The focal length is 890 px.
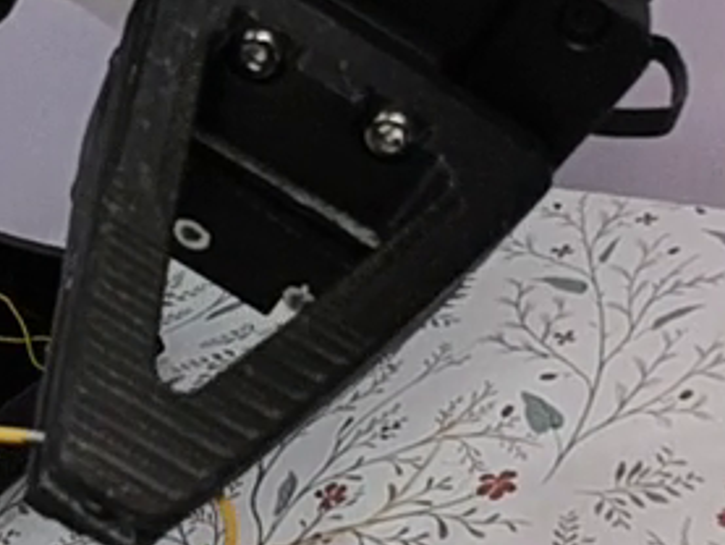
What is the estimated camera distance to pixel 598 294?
49.3 centimetres

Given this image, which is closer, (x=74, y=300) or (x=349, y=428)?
(x=74, y=300)

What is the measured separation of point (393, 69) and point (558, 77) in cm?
2.4

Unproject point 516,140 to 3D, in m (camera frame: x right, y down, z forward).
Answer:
(0.022, -0.019, 0.126)

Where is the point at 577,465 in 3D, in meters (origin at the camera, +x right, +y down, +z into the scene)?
(0.097, 0.085, 0.388)

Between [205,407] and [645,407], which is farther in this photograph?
[645,407]

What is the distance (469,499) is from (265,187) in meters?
0.28

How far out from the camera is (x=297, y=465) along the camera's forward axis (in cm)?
42.4

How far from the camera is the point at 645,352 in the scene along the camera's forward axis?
44.3 centimetres

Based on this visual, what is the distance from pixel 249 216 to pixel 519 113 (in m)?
0.04

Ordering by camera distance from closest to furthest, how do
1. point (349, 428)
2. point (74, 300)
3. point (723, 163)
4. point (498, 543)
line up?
point (74, 300) → point (498, 543) → point (349, 428) → point (723, 163)

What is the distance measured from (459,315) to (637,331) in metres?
0.10

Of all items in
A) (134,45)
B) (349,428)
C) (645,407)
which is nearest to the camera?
(134,45)

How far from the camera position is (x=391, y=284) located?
110 mm

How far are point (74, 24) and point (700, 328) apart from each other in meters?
0.56

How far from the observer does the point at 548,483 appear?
38.2 cm

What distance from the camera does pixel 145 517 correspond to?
0.09m

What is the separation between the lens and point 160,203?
10.0cm

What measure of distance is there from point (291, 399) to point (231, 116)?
45 millimetres

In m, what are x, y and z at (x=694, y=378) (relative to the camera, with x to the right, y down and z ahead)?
(0.164, 0.052, 0.419)

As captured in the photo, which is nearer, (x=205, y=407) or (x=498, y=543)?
(x=205, y=407)

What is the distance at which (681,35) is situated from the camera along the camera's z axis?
1.801 feet

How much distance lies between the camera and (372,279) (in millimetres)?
110
